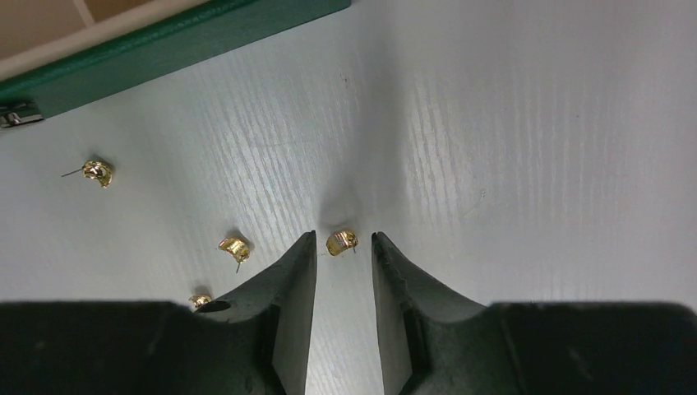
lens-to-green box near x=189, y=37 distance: 9.3 cm
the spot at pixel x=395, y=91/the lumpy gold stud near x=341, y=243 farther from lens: The lumpy gold stud near x=341, y=243
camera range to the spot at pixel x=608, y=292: 16.7 cm
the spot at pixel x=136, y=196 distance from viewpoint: 16.2 cm
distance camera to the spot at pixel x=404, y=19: 13.1 cm
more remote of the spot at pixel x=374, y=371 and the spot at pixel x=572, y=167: The spot at pixel x=374, y=371
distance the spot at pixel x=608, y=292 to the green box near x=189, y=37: 20.1 cm
